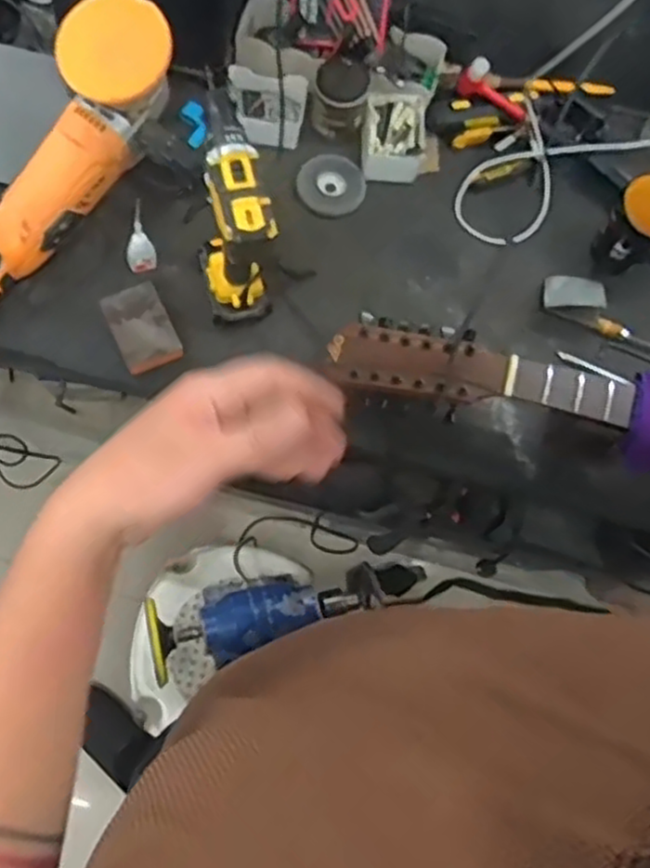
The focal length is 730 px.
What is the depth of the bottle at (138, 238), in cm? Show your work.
Edge pixels: (135, 203), (156, 268)
Physical size across the view ≈ 8.4 cm
Apparent size = sqrt((156 - 135)^2 + (268 - 203)^2) = 68 px
Distance from the camera = focal length * physical size / apparent size = 730 * 8.4 / 68 = 90.2 cm
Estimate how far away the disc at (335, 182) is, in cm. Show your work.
Edge pixels: (295, 186), (366, 186)
Physical size across the view ≈ 9.5 cm
Apparent size = 366 - 295 = 71 px
Distance from the camera = focal length * physical size / apparent size = 730 * 9.5 / 71 = 97.7 cm
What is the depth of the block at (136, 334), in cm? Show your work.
Edge pixels: (123, 289), (158, 367)
Physical size across the view ≈ 10.5 cm
Apparent size = sqrt((158 - 123)^2 + (367 - 289)^2) = 85 px
Distance from the camera = focal length * physical size / apparent size = 730 * 10.5 / 85 = 90.2 cm
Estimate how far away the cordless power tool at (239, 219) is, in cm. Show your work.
Edge pixels: (225, 88), (220, 322)
Physical size across the view ≈ 26.9 cm
Apparent size = sqrt((225 - 220)^2 + (322 - 88)^2) = 234 px
Distance from the camera = focal length * physical size / apparent size = 730 * 26.9 / 234 = 83.9 cm
